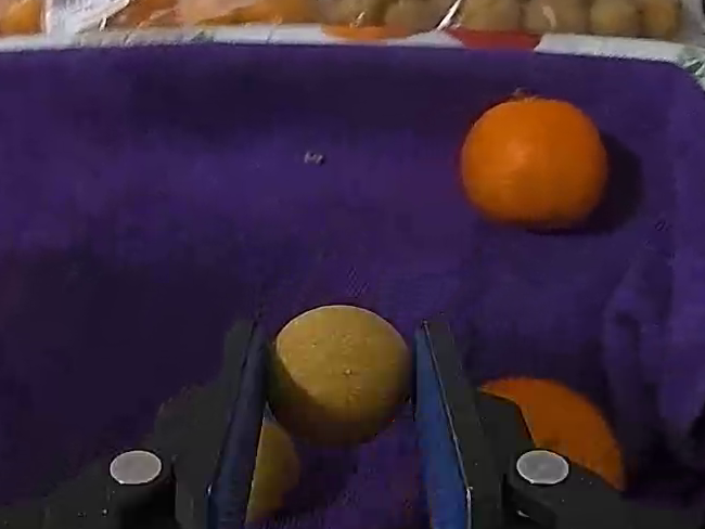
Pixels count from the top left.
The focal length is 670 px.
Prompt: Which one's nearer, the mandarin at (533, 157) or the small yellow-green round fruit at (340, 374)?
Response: The small yellow-green round fruit is closest.

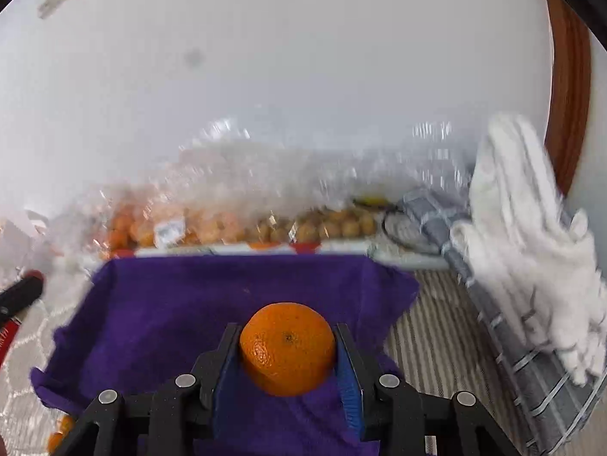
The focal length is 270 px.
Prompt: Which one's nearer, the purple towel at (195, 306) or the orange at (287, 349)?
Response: The orange is closest.

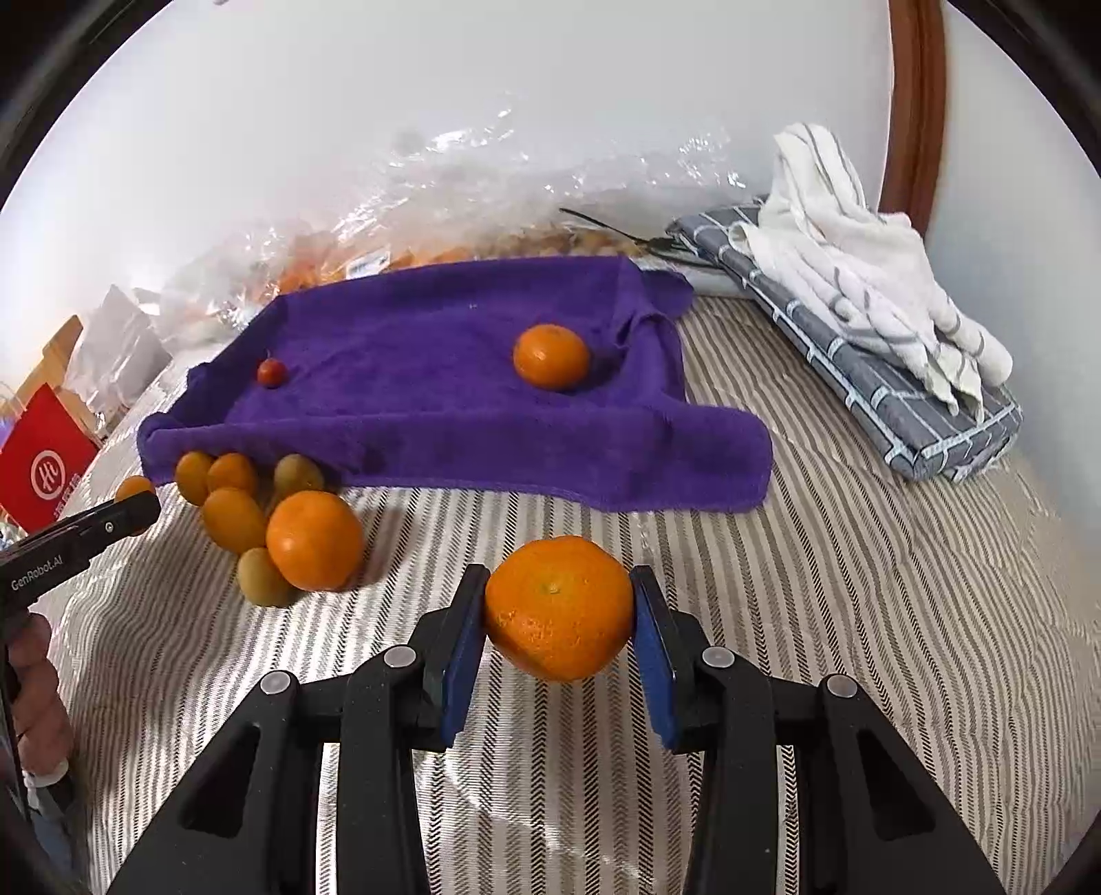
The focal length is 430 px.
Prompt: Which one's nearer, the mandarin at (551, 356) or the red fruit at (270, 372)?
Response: The mandarin is closest.

